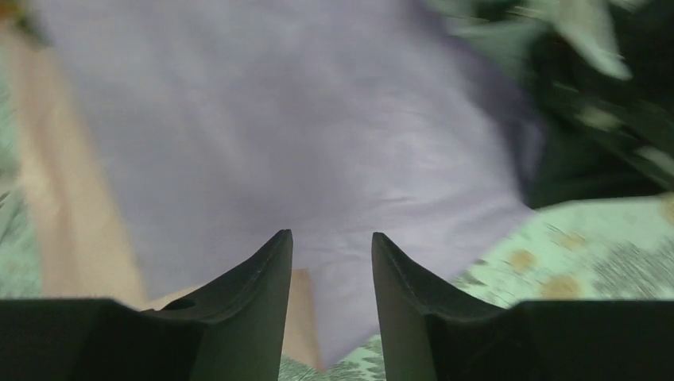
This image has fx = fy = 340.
Prompt: I want to know how far the point at [577, 77] is from the camera.
Response: 140 millimeters

Prompt: Please verify whether the lens is less than 180 millimeters from the point at [29, 171].
Response: No

Prompt: Tell me the distance between the camera and the paper at [318, 135].
Response: 262 millimeters

